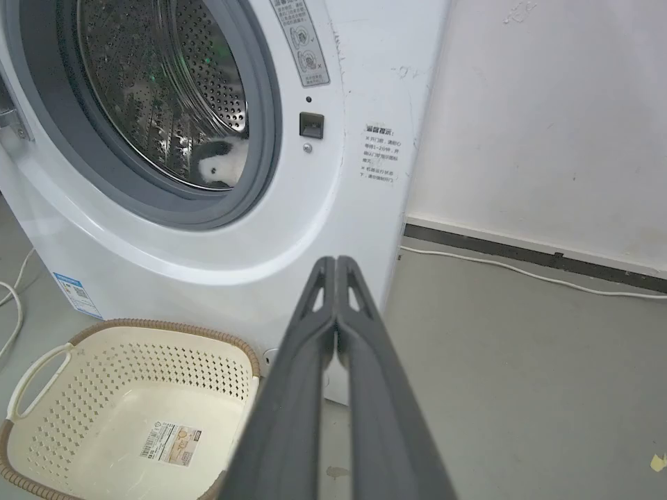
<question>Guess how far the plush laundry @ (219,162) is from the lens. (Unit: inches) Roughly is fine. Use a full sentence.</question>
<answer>The plush laundry @ (219,162) sits 22 inches from the camera.</answer>
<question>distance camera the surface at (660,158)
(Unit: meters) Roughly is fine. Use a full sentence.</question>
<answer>The depth of the surface at (660,158) is 0.68 meters.</answer>
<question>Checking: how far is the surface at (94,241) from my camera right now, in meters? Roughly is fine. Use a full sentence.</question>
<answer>The estimated depth of the surface at (94,241) from the camera is 0.50 meters.</answer>
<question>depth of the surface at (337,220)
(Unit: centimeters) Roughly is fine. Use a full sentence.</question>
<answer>The surface at (337,220) has a depth from the camera of 34 centimeters.</answer>
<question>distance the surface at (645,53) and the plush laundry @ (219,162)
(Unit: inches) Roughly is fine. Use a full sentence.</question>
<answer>The surface at (645,53) and the plush laundry @ (219,162) sit about 31 inches from each other.</answer>
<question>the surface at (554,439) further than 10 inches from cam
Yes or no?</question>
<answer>Yes.</answer>
